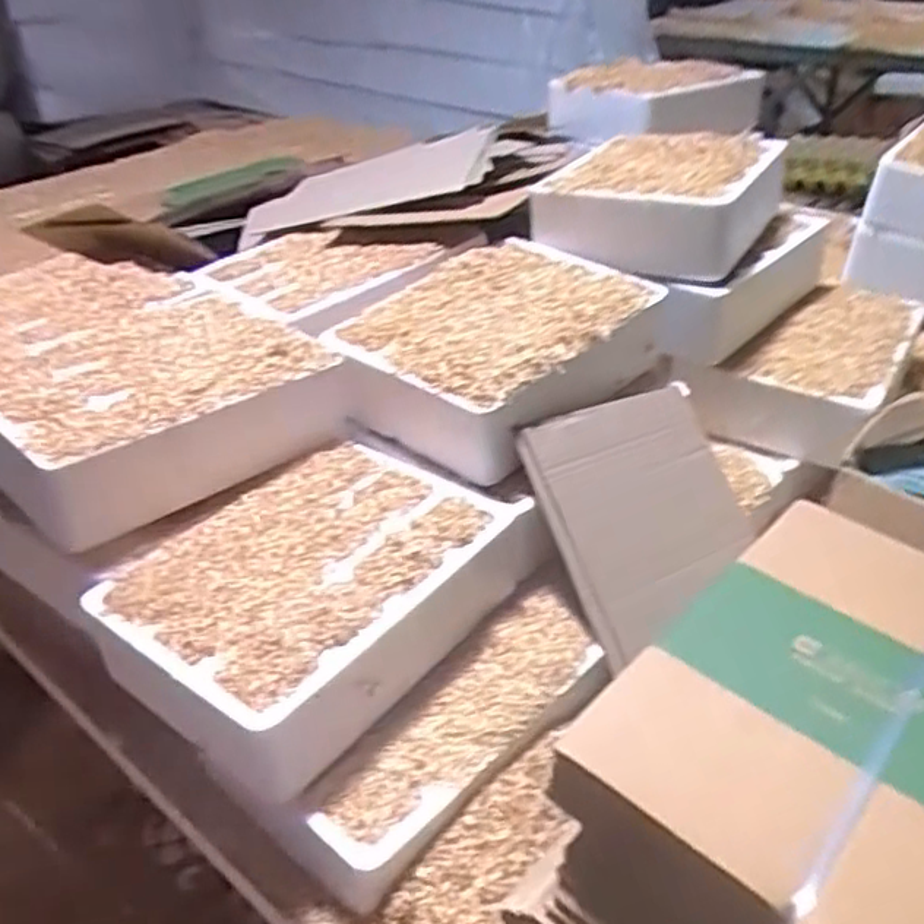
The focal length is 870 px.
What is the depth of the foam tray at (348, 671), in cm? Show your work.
Opposite edges: (236, 777), (531, 500)
True size ~ 28.4 cm
Size in pixels = sqrt((531 - 236)**2 + (777 - 500)**2) = 405 px
Distance = focal length * true size / size in pixels = 870 * 28.4 / 405 = 61.0 cm
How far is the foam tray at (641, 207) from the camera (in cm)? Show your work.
Opposite edges: (531, 191), (778, 211)
True size ~ 24.2 cm
Size in pixels = sqrt((778 - 531)**2 + (211 - 191)**2) = 248 px
Distance = focal length * true size / size in pixels = 870 * 24.2 / 248 = 84.9 cm
